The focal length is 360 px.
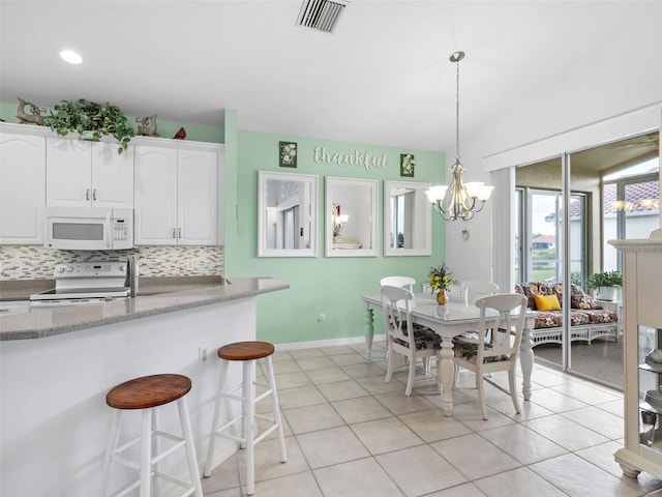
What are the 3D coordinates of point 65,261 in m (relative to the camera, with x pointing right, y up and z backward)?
(-2.65, -0.13, -3.63)

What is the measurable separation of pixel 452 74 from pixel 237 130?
8.10 feet

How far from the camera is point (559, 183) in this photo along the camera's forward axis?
4562 millimetres

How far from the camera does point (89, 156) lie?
3.49m

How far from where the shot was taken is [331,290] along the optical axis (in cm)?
480

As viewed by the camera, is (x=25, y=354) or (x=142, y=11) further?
(x=142, y=11)

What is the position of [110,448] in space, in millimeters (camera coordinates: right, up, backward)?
(-901, -816, -1482)

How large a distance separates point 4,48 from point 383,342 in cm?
483

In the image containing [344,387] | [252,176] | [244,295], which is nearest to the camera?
[244,295]

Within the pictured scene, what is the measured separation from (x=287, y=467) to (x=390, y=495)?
24.6 inches

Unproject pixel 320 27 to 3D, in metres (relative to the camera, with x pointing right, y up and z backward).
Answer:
(-0.09, 1.78, -2.93)

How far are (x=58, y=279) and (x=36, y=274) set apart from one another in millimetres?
390

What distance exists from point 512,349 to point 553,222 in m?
2.59

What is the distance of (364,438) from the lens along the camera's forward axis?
248cm

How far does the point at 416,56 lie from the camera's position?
11.0 feet

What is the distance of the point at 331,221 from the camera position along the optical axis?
4.79 meters

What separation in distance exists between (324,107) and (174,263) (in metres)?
2.42

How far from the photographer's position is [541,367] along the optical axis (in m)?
4.00

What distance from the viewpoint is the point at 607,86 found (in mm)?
3301

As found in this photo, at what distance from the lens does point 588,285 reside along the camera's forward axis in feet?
12.6

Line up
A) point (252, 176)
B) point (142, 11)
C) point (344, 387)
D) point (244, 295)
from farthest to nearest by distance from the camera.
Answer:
point (252, 176), point (344, 387), point (142, 11), point (244, 295)

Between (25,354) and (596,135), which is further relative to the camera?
(596,135)

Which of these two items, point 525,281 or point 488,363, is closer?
point 488,363
